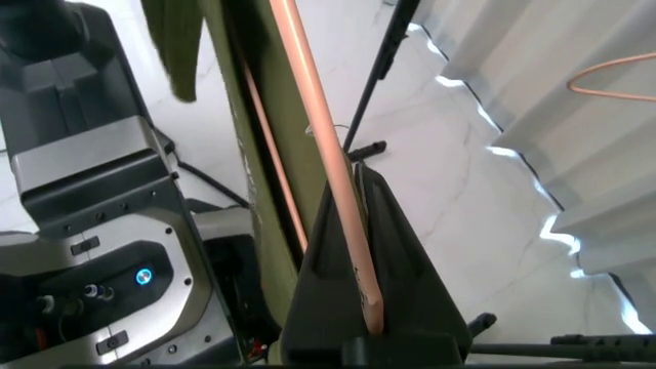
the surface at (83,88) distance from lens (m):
0.41
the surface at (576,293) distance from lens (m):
1.19
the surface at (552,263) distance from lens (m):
1.23
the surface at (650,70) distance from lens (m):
0.92
